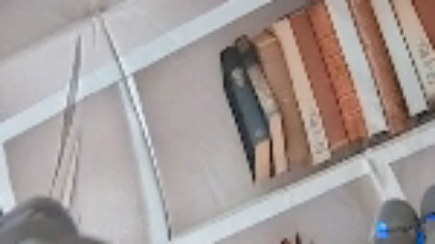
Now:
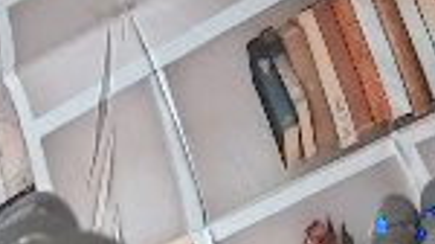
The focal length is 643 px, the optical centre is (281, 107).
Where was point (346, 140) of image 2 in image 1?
[318, 157]
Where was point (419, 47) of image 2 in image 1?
[397, 62]
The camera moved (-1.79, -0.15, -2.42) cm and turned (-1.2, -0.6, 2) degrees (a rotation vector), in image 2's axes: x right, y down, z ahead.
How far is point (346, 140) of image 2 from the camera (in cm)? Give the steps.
In image 1: (318, 157)
Lens distortion: small, but non-square pixels can throw off triangulation
Estimated depth: about 55.4 cm
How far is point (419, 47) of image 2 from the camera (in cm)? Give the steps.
In image 1: (397, 62)
Lens distortion: small, but non-square pixels can throw off triangulation
Estimated depth: about 54.5 cm
